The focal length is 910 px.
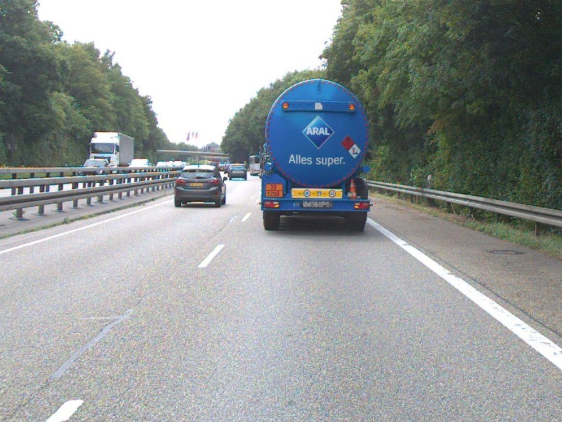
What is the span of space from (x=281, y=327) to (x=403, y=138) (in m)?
52.7

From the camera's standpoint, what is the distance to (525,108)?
2860 centimetres

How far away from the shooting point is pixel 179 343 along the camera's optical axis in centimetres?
800

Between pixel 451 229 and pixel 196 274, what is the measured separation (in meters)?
11.3

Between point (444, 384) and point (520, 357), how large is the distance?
4.01 feet

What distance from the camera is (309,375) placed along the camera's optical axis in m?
6.90

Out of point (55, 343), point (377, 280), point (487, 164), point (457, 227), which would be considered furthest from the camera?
point (487, 164)

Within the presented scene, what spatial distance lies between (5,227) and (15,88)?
61792 mm

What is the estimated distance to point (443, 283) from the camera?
1213cm

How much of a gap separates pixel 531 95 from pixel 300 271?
1608cm

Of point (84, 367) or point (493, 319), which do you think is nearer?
point (84, 367)

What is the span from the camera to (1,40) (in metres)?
80.1

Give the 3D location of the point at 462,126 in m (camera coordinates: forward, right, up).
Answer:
(38.95, 7.85, 3.44)

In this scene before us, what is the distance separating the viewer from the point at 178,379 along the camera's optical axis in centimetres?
673

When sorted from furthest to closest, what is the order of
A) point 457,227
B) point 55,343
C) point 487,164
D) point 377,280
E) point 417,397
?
point 487,164, point 457,227, point 377,280, point 55,343, point 417,397

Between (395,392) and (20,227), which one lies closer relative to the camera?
(395,392)

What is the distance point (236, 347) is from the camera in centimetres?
794

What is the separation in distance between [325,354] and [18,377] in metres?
2.39

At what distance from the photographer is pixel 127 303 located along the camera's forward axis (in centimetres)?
1031

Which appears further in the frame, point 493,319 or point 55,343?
point 493,319

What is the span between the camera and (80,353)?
751 cm

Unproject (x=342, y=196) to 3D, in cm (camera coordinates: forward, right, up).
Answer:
(1979, 133, 31)

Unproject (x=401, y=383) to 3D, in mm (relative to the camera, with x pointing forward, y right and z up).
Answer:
(6641, 877, -1191)
